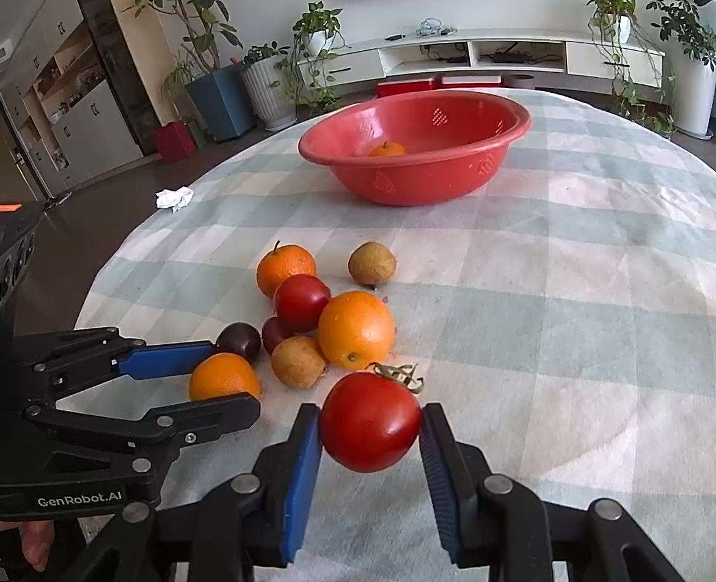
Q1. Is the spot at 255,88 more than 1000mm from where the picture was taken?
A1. Yep

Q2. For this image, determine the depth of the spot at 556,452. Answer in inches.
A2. 5.0

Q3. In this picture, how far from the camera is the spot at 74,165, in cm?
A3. 330.7

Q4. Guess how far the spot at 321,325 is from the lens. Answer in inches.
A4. 6.9

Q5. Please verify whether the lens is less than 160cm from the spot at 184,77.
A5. Nope

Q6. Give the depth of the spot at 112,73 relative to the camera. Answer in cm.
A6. 231.9

